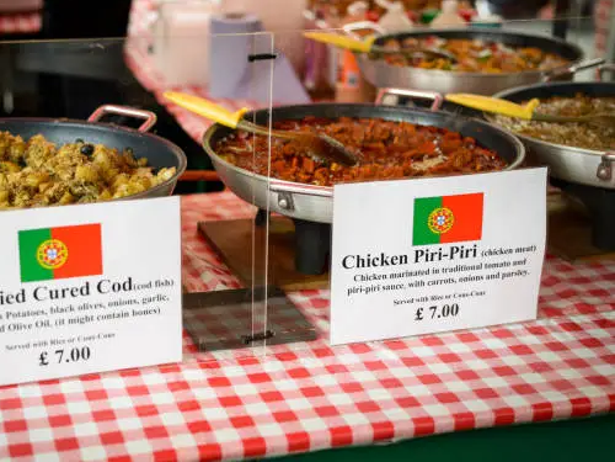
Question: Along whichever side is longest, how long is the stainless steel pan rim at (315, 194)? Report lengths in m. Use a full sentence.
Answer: In real life, the stainless steel pan rim at (315, 194) is about 0.37 metres long.

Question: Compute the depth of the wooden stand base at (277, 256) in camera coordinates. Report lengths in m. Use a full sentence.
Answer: From the viewpoint of this photo, the wooden stand base at (277, 256) is 2.13 metres away.

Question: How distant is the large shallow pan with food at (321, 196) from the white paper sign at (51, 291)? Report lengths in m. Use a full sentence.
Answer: In the real scene, the white paper sign at (51, 291) and the large shallow pan with food at (321, 196) are separated by 0.36 metres, point to point.

